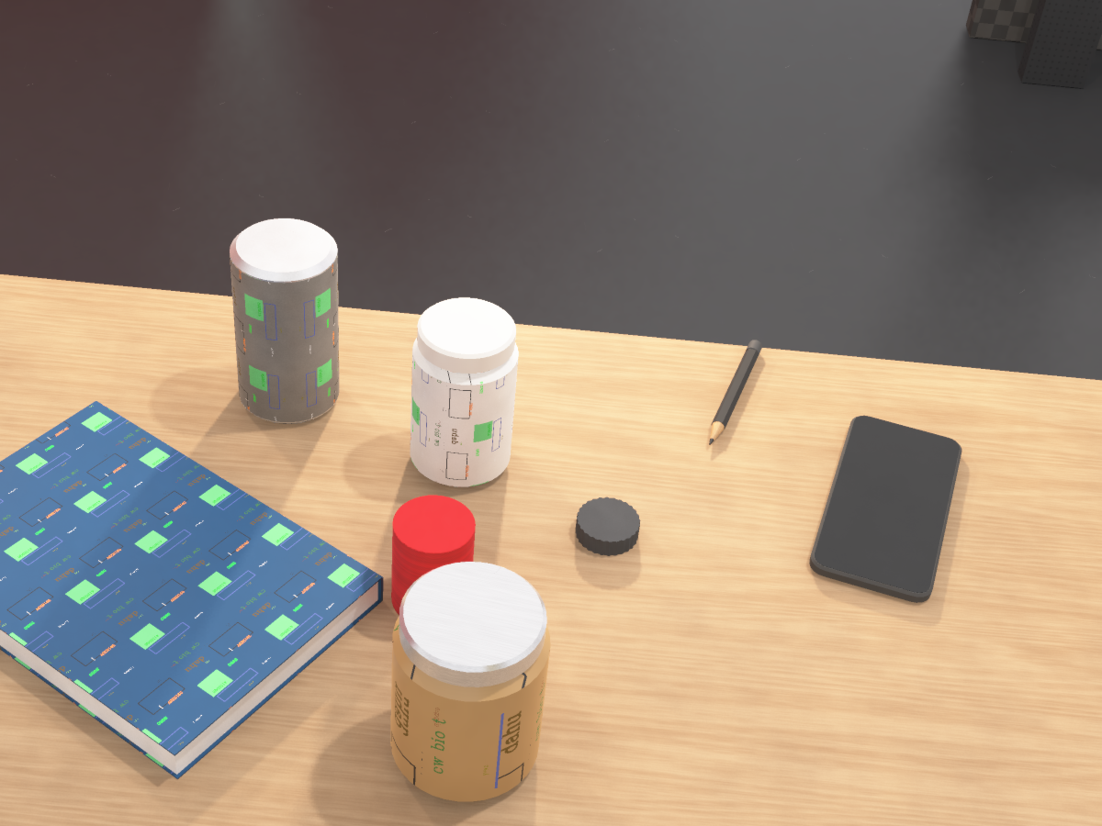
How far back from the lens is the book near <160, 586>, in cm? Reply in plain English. Roughly 89.5 cm.
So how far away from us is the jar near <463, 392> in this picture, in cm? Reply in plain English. I'd say 94.6 cm.
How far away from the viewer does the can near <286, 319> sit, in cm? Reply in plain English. About 97.8 cm.
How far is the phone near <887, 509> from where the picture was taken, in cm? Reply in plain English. I'd say 100.8 cm.
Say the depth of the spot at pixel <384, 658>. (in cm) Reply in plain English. Maybe 89.5 cm.
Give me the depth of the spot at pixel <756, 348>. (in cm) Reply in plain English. 112.3 cm, roughly.
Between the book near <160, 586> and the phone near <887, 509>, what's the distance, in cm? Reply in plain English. Approximately 45.0 cm.
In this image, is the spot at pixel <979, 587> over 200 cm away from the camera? no
